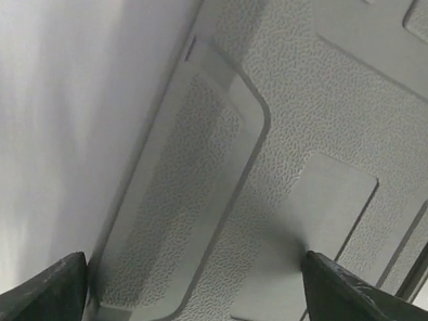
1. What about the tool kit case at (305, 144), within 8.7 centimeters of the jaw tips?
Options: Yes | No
Yes
